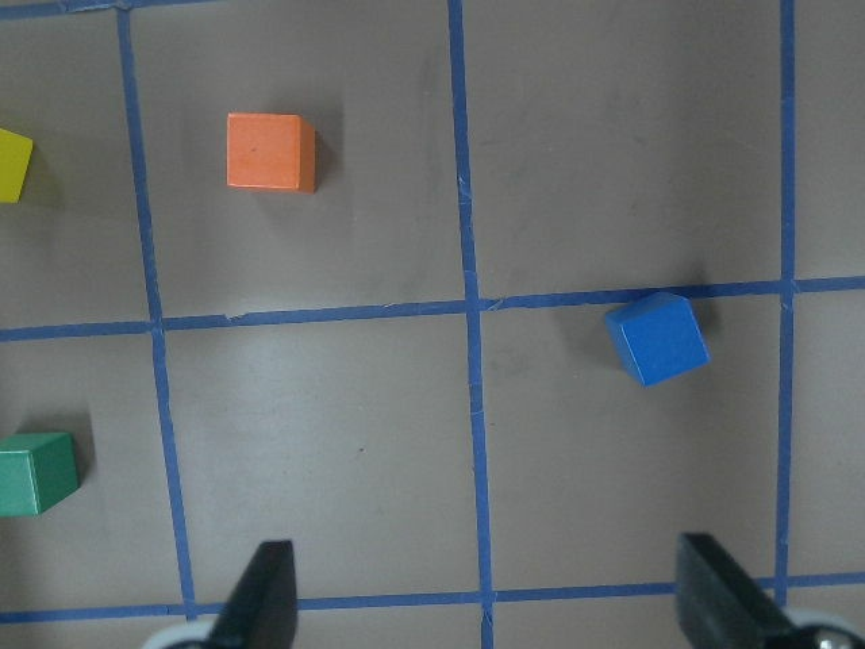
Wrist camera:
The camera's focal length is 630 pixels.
[request] Must the jaws be moved left so they line up with the green cube located at (37, 460)?
[1] Yes [2] No
[reply] 1
[request] In the direction the fingers point, how far is the green cube located at (37, 460) ahead of the jaws?
[1] 0.075 m [2] 0.147 m [3] 0.290 m
[reply] 3
